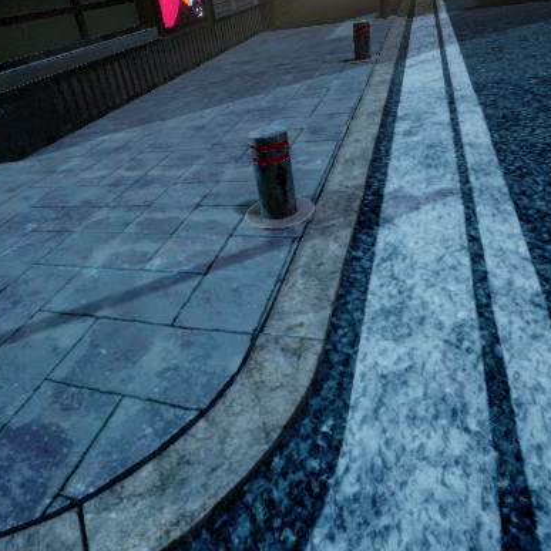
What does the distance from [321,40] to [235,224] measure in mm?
8101

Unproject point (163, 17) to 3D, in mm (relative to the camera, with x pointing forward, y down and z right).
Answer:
(7729, -4809, -2085)

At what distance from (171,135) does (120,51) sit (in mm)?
2997

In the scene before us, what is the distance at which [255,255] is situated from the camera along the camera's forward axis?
102 inches

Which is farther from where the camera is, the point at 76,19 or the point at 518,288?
the point at 76,19

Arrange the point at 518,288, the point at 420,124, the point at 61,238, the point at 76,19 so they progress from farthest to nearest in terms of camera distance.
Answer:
the point at 76,19
the point at 420,124
the point at 61,238
the point at 518,288

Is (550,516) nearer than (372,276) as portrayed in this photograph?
Yes

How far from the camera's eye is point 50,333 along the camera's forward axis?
2223 mm

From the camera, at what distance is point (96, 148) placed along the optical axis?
16.4 ft

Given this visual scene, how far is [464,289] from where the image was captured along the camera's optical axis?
2221mm

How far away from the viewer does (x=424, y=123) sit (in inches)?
164

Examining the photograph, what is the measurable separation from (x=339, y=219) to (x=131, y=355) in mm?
1492

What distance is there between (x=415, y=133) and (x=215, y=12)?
817 centimetres

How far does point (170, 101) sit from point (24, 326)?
521cm

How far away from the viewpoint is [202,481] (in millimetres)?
1553

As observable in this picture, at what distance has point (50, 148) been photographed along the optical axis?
533cm

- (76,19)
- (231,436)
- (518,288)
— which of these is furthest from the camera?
(76,19)

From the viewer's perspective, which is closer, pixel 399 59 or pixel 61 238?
pixel 61 238

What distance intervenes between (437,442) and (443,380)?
0.26m

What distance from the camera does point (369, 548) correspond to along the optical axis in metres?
1.40

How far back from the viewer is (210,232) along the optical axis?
2.88 m

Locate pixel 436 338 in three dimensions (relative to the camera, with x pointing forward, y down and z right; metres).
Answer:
(2.00, 0.23, 0.63)

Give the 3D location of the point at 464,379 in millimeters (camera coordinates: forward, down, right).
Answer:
(1817, 355, 662)
